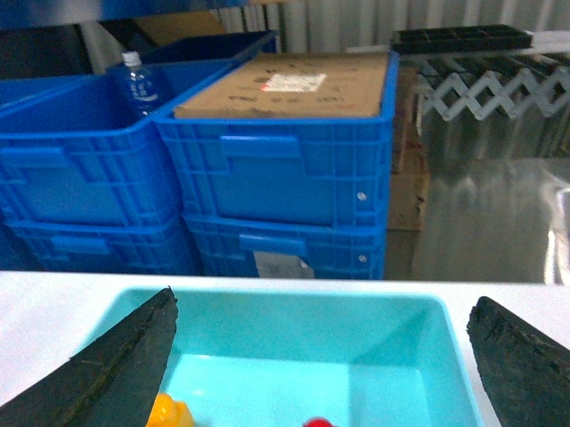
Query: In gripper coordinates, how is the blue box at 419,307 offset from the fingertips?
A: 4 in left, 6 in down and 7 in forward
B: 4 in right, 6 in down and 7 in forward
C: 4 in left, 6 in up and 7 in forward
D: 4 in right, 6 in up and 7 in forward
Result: B
